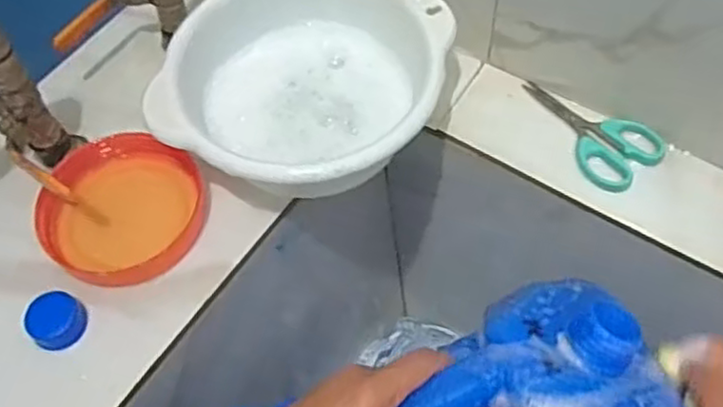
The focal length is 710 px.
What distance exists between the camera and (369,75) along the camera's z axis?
0.58 m

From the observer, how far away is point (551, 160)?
56.1 centimetres

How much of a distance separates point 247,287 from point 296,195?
0.08m

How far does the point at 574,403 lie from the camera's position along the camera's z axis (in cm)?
36.1

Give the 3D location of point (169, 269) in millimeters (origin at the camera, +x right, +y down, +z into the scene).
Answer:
(-144, 50, 534)

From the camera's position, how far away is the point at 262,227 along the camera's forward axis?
549 millimetres

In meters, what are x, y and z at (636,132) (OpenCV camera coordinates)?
(0.217, -0.056, 0.559)

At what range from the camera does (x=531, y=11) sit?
0.55m

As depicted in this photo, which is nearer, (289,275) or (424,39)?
(424,39)

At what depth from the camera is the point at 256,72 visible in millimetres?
585

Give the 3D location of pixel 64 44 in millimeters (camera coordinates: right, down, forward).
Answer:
(-243, -130, 579)

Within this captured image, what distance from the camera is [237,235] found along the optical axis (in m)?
0.55

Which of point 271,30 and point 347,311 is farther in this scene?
point 347,311

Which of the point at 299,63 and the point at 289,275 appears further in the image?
the point at 289,275

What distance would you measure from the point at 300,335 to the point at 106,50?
1.218ft

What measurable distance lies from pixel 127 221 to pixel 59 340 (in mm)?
106

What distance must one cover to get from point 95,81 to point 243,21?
0.553 ft

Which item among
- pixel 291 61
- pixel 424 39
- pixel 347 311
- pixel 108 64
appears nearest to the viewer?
pixel 424 39

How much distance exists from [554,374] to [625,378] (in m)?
0.04

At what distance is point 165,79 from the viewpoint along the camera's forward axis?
51.5cm

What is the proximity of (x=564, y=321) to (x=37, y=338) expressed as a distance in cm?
35.5

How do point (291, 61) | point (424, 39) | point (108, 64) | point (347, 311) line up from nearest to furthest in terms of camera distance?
point (424, 39)
point (291, 61)
point (108, 64)
point (347, 311)

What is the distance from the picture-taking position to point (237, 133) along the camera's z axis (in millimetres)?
566
